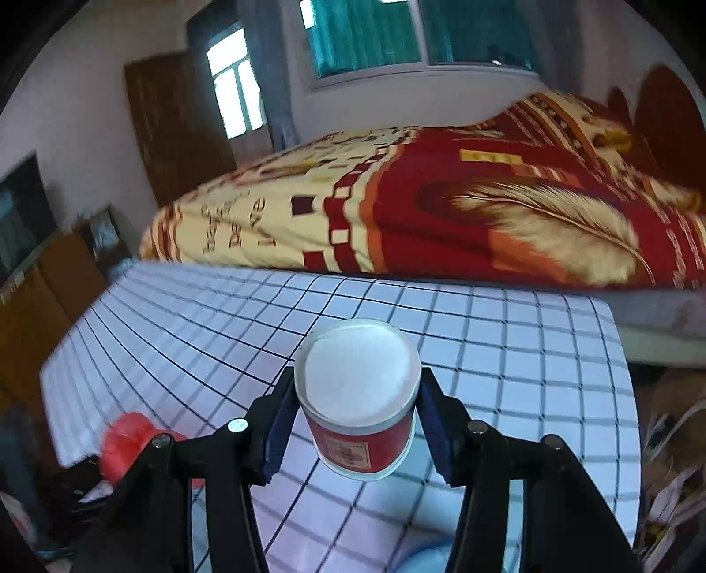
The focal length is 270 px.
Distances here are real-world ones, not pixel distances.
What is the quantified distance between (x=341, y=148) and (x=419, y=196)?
68.6 cm

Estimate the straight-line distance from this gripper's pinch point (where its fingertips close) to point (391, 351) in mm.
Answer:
30

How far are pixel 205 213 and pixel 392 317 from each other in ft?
1.65

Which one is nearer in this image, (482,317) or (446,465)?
(446,465)

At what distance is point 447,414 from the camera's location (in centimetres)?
7.9

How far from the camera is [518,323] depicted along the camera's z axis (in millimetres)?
275

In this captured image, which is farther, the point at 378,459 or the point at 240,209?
the point at 240,209

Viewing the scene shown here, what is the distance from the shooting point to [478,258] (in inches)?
12.96

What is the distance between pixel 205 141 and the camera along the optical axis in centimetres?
191.2

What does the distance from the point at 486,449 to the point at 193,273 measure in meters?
0.63

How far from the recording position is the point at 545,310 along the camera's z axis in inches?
10.96

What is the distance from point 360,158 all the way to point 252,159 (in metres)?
2.18

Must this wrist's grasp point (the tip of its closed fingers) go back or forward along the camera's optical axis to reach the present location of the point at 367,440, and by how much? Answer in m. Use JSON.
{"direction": "back", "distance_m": 0.036}

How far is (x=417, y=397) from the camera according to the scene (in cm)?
10.0

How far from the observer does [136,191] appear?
5.011 feet

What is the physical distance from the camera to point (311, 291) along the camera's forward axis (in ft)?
1.30

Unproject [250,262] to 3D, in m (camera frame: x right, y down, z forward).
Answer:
(-0.207, -0.080, 0.494)

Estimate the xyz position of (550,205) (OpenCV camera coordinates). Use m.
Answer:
(0.282, -0.143, 0.301)

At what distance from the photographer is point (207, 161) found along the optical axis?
2015 mm

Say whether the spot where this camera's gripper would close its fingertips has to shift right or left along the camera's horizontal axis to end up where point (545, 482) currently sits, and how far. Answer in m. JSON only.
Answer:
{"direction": "right", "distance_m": 0.050}

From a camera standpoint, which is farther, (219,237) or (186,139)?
(186,139)

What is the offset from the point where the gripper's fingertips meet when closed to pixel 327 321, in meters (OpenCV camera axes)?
(-0.038, -0.013, 0.212)

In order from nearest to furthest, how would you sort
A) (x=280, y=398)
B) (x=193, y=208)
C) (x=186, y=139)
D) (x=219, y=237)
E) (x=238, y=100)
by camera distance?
(x=280, y=398), (x=219, y=237), (x=193, y=208), (x=186, y=139), (x=238, y=100)

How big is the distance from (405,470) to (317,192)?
0.42 metres

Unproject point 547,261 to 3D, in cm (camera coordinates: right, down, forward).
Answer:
(24.9, -5.5, 28.6)

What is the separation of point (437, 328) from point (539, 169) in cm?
45.2

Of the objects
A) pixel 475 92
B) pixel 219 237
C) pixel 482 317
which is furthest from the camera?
pixel 475 92
